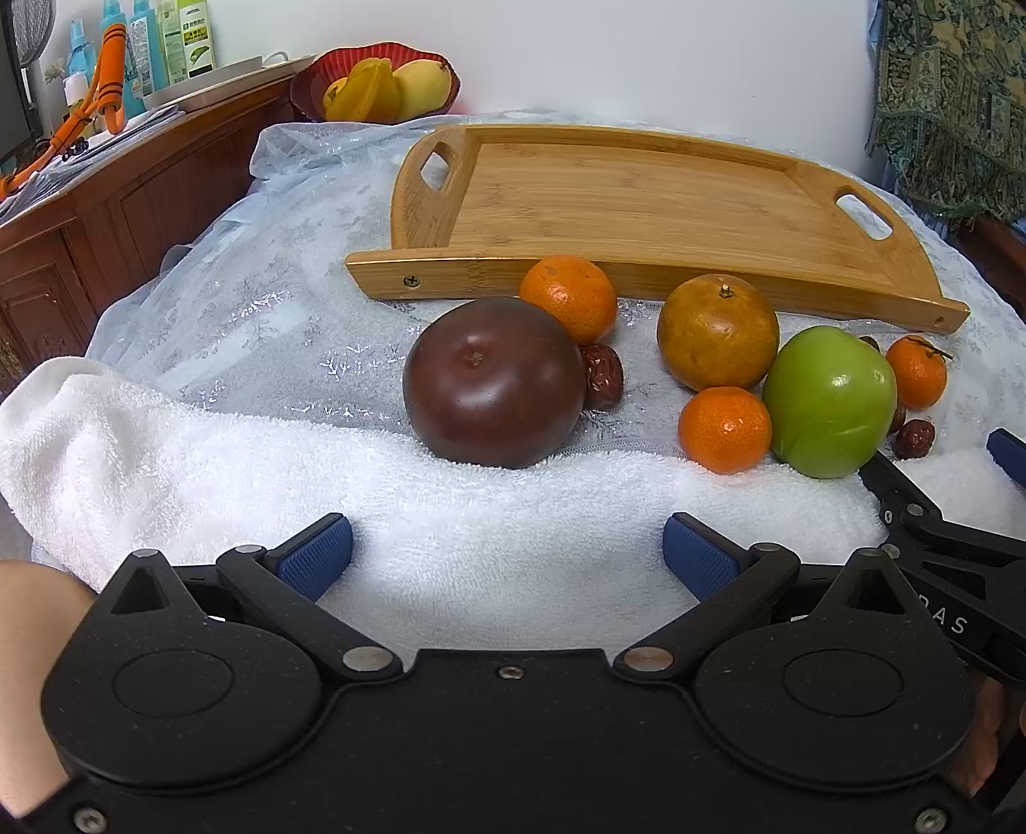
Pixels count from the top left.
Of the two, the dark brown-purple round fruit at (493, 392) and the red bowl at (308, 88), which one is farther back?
red bowl

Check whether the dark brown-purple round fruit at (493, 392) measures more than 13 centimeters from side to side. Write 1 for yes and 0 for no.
0

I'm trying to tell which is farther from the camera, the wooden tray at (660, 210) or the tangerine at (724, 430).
wooden tray

